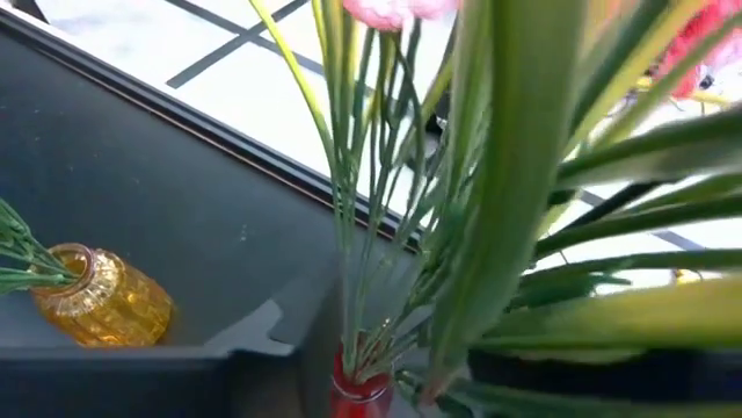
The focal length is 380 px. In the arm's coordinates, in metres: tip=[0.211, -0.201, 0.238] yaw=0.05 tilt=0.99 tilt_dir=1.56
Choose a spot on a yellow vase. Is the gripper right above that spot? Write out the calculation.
Yellow vase: pixel (111, 309)
Where the gripper would land: (356, 402)
Offset right in the picture ≈ -0.170 m
Offset up in the picture ≈ 0.041 m
Picture right, in the arm's axes = (cos(yaw), sin(yaw)) = (cos(0.05), sin(0.05)) = (0.999, 0.050)
Picture up, in the arm's axes = (-sin(yaw), cos(yaw)) = (-0.050, 0.999)
Move = offset right × picture right + offset up × picture up = -0.170 × (0.999, 0.050) + 0.041 × (-0.050, 0.999) = (-0.172, 0.032) m
New position = tip + move = (0.211, -0.201) + (-0.172, 0.032) = (0.039, -0.169) m
Distance to move = √((-0.172)² + 0.032²) = 0.175 m
Lined up (within 0.02 m)? 0.175 ≥ 0.02, so no
